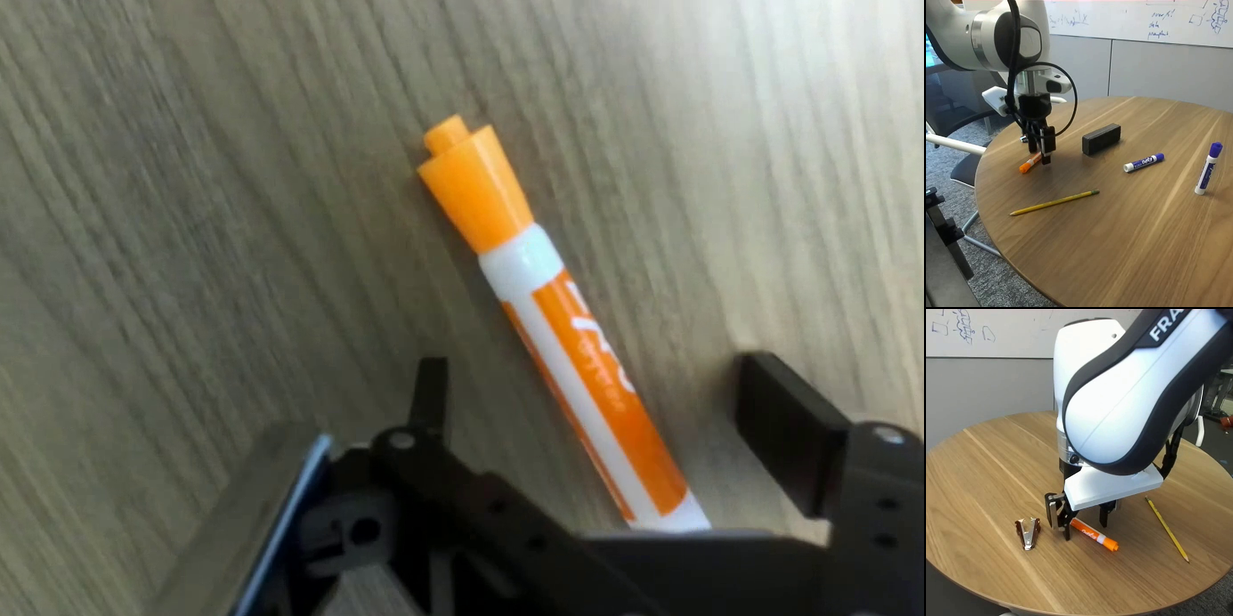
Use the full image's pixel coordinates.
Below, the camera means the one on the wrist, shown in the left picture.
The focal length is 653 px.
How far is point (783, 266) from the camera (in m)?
0.158
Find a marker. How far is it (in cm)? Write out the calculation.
Pixel: (574, 356)
Edge pixels: (527, 349), (592, 314)
Span in pixels = √((592 − 527)² + (349 − 314)²) = 74 px
Physical span ≈ 1.8 cm
Distance from the camera = focal length × physical span / span in pixels = 653 × 1.8 / 74 = 15.9 cm
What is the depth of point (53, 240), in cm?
17.0
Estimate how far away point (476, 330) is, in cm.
17.0
